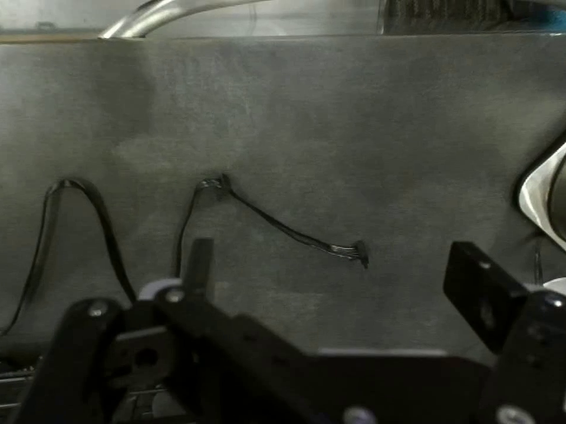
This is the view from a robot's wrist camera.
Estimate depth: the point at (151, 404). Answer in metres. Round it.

0.40

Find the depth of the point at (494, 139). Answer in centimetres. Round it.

44

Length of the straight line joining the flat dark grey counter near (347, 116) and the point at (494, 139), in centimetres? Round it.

16

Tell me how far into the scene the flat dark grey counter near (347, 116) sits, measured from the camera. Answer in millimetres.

386

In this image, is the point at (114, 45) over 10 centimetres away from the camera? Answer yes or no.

Yes.

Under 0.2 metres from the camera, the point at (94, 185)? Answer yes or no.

No.

